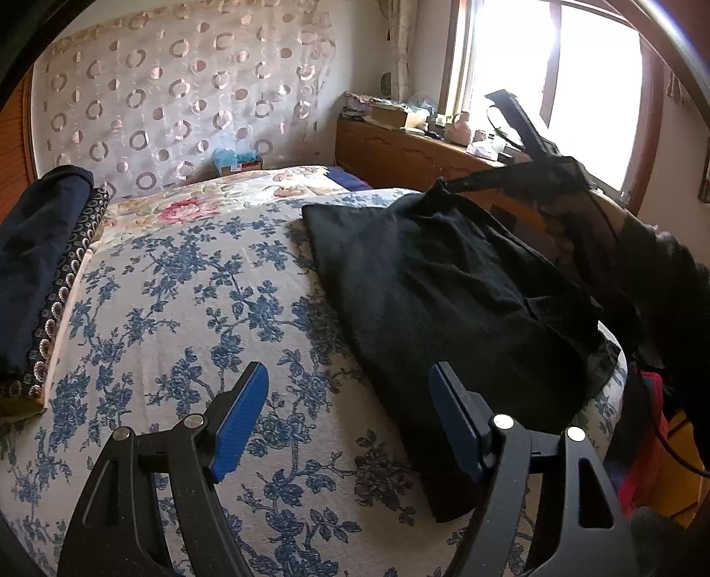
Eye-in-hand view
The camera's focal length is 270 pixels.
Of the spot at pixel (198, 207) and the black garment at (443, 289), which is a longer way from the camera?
The spot at pixel (198, 207), I'd say.
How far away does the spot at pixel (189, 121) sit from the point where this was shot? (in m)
1.272 m or so.
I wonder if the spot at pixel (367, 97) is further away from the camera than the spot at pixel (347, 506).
Yes.
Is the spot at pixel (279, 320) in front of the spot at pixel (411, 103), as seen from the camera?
Yes.
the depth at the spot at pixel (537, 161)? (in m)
It's about 0.172 m away.
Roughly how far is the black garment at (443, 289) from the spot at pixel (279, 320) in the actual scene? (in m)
It's about 0.144 m.
